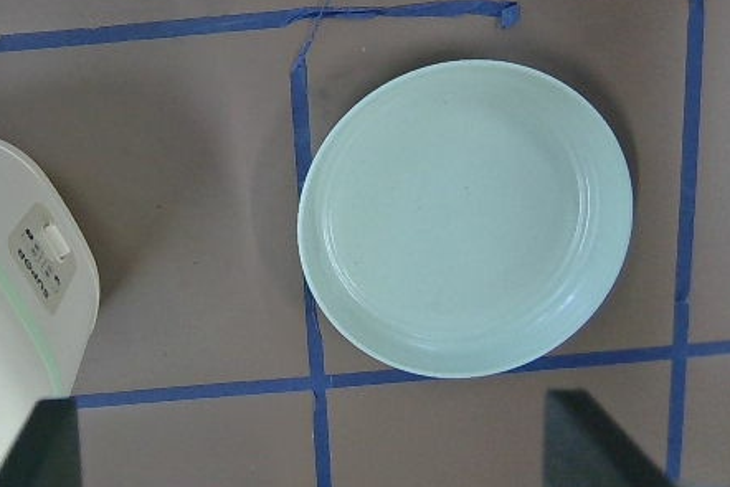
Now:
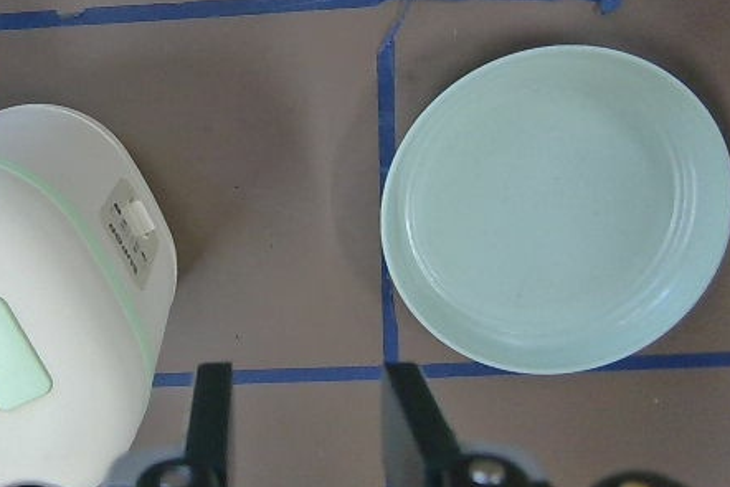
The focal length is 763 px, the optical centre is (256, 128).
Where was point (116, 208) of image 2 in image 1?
[28, 234]
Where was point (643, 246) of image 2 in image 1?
[552, 251]
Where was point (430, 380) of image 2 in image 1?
[356, 389]
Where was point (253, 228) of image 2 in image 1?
[176, 247]
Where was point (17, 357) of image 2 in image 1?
out of view
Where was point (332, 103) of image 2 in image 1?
[248, 121]
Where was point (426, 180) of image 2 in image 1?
[341, 194]
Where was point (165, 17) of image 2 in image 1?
[81, 42]
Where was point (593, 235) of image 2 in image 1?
[504, 241]
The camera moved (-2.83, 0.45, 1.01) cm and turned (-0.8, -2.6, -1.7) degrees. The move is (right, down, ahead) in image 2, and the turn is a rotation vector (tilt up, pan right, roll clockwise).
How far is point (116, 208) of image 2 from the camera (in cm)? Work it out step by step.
In image 1: (28, 234)
Lens distortion: small
Corrected for the turn = (28, 234) rotated by (0.8, 2.6, 1.7) degrees = (63, 216)
Parallax in x = 63 - 116 = -53 px
Pixels from centre = 63 - 256 = -193 px
Depth = (focal length × move right - pixels from centre × move ahead) / parallax = (763 × (-2.83) - (-193) × 1.01) / (-53) = (-2159.29 - (-194.93)) / (-53) = -1964.36 / (-53) = 37.1 cm
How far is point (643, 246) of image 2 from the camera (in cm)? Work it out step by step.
In image 1: (552, 251)
Lens distortion: small
Corrected for the turn = (552, 251) rotated by (0.8, 2.6, 1.7) degrees = (588, 252)
Parallax in x = 588 - 643 = -55 px
Pixels from centre = 588 - 256 = 332 px
Depth = (focal length × move right - pixels from centre × move ahead) / parallax = (763 × (-2.83) - 332 × 1.01) / (-55) = (-2159.29 - 335.32) / (-55) = -2494.61 / (-55) = 45.4 cm
